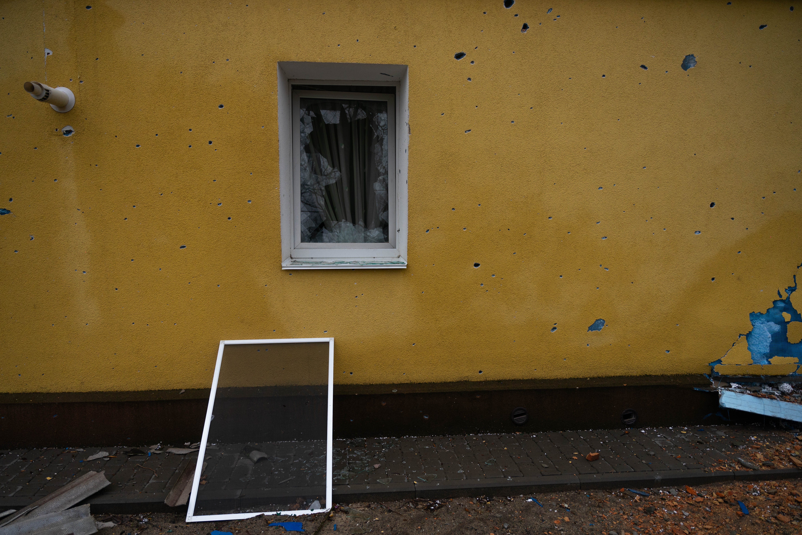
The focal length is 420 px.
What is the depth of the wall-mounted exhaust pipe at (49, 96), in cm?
274.0
